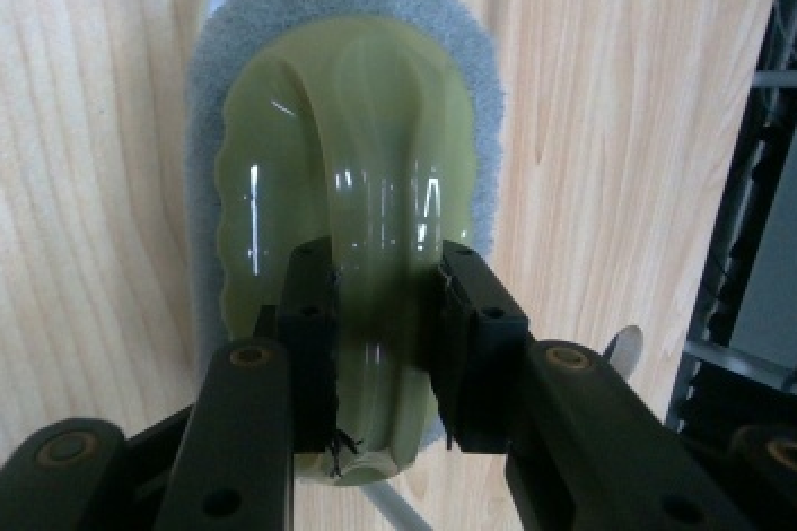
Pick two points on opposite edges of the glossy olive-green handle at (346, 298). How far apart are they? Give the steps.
Real size ≈ 9.5 cm
Opposite edges: (346, 19), (346, 482)
Apparent size = 482 - 19 = 463 px
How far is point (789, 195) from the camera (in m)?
1.440
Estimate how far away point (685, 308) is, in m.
0.346
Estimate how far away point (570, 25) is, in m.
0.206
